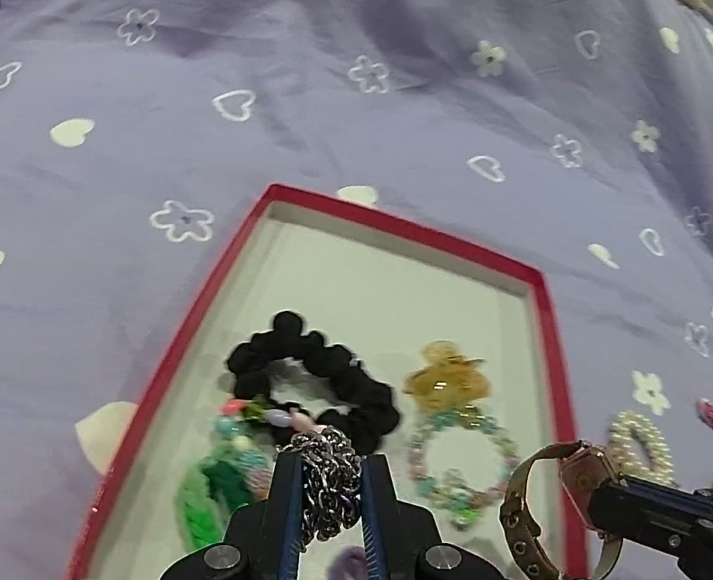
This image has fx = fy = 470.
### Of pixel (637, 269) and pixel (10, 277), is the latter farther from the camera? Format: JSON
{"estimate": false}

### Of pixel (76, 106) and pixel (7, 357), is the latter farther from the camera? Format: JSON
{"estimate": false}

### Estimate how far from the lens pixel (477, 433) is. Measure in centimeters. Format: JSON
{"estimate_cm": 24.8}

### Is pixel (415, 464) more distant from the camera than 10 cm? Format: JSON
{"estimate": true}

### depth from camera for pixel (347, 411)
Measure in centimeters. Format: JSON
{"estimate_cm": 22.0}

